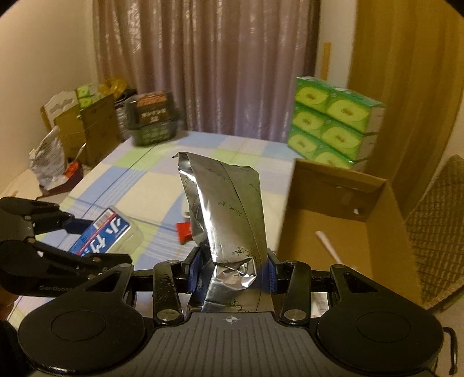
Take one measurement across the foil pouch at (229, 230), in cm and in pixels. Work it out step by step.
Physical size ≈ 4.0 cm
Edge pixels: (192, 234), (264, 227)
Apparent size = sqrt((264 - 192)^2 + (234 - 227)^2) = 72 px
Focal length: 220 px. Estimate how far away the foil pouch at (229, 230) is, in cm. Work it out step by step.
Depth = focal length * physical size / apparent size = 220 * 4.0 / 72 = 12.2 cm
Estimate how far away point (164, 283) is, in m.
0.077
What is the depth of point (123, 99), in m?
1.342
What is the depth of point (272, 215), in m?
0.475
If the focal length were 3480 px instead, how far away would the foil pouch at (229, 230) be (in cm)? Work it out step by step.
Depth = focal length * physical size / apparent size = 3480 * 4.0 / 72 = 193.3 cm
